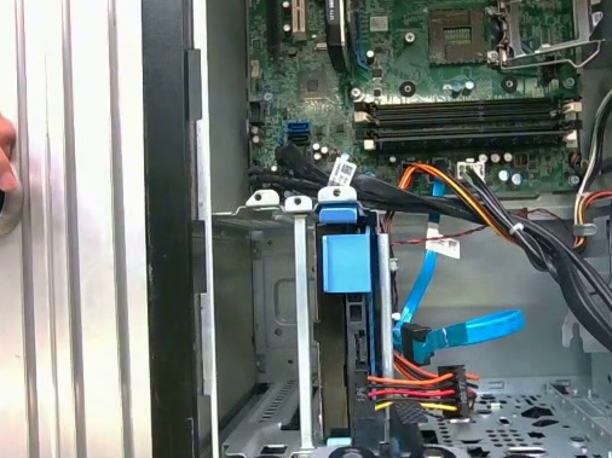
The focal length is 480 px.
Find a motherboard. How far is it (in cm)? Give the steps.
Position in the image: (375, 40)
Endpoints: (249, 70), (576, 70)
Apparent span = 576 - 249 = 327 px
Real span ≈ 24.1 cm
Distance from the camera = focal length · real span / apparent span = 480 · 24.1 / 327 = 35.4 cm
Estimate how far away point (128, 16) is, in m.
0.391
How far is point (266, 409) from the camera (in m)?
0.285
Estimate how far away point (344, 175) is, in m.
0.286
